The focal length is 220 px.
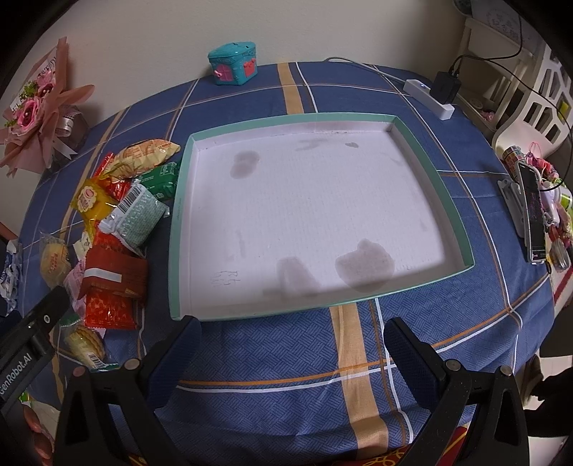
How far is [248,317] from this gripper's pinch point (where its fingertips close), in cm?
5.0

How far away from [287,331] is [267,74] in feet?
1.557

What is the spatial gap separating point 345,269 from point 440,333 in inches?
4.78

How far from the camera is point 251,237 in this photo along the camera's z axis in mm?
212

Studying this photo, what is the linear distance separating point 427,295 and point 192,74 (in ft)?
2.049

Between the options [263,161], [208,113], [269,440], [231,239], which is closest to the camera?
[269,440]

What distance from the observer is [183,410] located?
15.0 cm

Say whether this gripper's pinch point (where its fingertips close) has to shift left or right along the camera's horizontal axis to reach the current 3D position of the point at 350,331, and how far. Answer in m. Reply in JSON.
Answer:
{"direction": "right", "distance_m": 0.051}

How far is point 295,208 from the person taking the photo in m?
0.222

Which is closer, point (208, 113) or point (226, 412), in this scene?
point (226, 412)

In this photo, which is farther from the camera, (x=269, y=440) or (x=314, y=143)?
(x=314, y=143)

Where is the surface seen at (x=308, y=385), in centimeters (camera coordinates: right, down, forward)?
(1.6, 11.2, 16.1)

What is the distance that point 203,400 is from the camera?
155 mm

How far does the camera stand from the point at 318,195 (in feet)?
0.746

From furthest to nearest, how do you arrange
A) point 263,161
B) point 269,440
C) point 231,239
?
point 263,161
point 231,239
point 269,440

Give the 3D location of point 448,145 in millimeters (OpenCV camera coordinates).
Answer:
(265, -179, 267)

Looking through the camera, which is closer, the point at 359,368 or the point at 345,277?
the point at 359,368

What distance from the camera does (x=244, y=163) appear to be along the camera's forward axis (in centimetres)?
24.7

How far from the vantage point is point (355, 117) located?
248 millimetres

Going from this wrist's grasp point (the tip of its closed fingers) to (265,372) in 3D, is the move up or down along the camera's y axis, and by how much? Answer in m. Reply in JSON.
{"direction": "down", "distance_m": 0.065}

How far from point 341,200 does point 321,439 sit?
9.26 inches

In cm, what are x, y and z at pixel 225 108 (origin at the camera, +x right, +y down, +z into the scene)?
(-10.9, -24.1, 30.1)

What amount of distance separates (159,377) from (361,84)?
0.502 m

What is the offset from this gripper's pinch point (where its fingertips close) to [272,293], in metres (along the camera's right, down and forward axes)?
(-0.016, -0.001, 0.063)

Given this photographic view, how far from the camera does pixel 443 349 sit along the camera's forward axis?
0.165m

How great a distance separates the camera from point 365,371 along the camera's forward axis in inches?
6.44

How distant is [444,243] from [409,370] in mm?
186
